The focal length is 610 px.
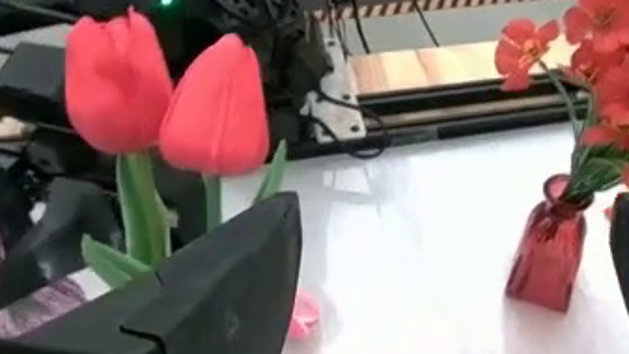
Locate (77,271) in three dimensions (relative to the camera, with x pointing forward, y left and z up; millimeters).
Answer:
(361, 129, -51)

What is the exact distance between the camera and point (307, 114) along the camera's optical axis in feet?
2.08

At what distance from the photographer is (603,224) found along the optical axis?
0.54 metres

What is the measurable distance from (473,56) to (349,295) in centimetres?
37.7

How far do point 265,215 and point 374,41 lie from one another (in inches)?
92.38

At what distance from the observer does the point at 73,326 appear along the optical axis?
66 mm

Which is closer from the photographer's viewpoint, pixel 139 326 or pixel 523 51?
pixel 139 326

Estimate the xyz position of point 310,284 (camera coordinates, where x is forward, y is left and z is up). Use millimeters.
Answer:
(520, 1, -89)

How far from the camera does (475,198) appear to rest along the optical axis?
0.57 meters

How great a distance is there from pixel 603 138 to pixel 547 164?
0.35 meters

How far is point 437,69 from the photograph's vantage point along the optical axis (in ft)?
2.36

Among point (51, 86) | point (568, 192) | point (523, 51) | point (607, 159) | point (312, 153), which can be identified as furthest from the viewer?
point (312, 153)

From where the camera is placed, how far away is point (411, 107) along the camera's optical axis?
66.1 centimetres

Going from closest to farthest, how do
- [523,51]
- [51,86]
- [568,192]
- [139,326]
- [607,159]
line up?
[139,326], [523,51], [607,159], [51,86], [568,192]

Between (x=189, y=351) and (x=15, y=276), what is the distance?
0.31 m

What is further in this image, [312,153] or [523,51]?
[312,153]

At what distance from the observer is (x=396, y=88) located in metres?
0.69

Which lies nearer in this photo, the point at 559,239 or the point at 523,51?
the point at 523,51

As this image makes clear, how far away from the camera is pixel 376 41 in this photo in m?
2.37

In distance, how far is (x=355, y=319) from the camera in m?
0.49

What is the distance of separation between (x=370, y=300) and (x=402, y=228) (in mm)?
81

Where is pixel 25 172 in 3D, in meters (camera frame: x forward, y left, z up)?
(0.380, 0.167, 0.004)

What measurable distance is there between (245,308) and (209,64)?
0.12m
